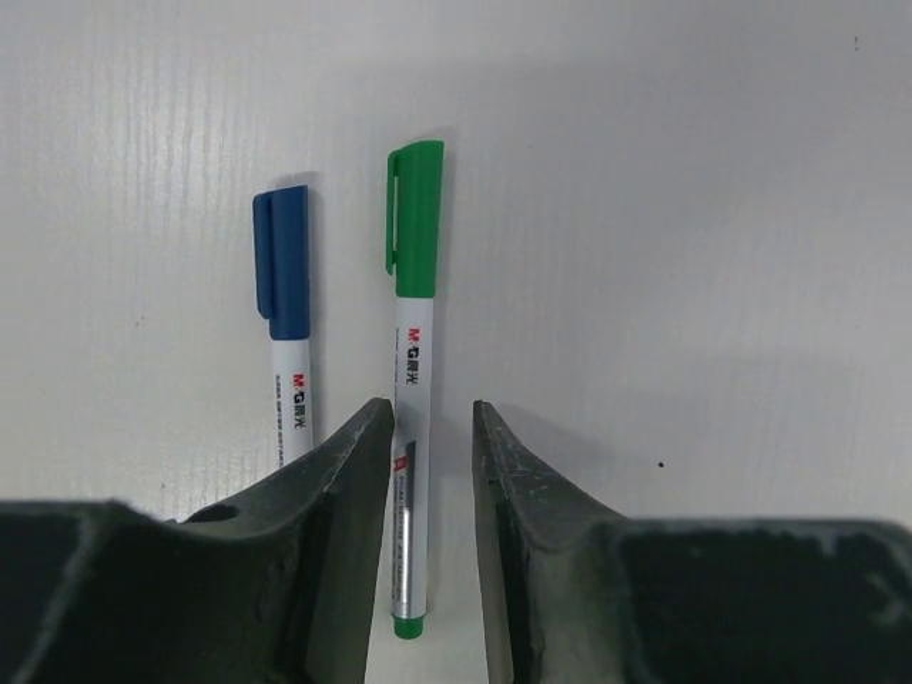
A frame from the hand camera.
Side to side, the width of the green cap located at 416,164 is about 1.4 cm.
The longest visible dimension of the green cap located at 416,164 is 4.1 cm.
